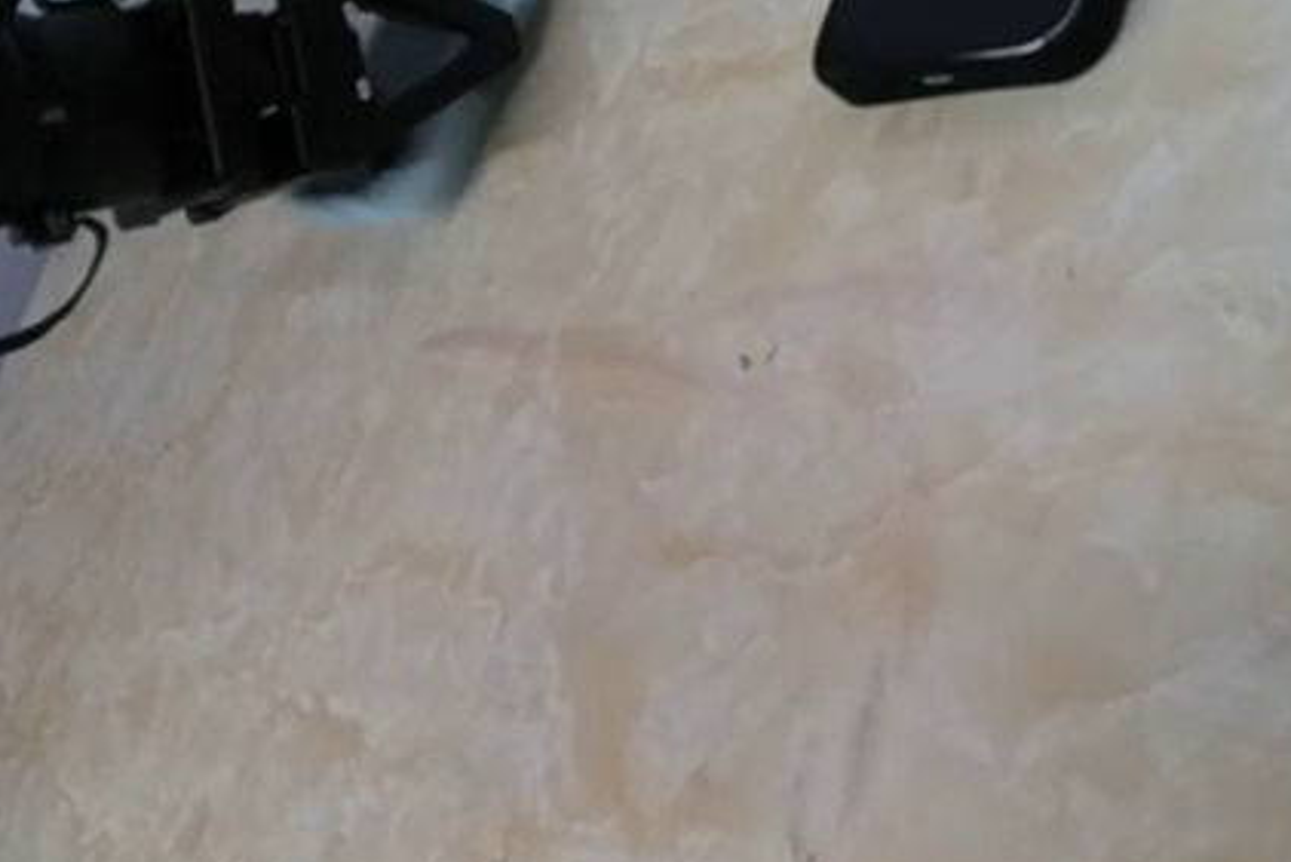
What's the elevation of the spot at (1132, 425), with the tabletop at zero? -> It's 0.000 meters up.
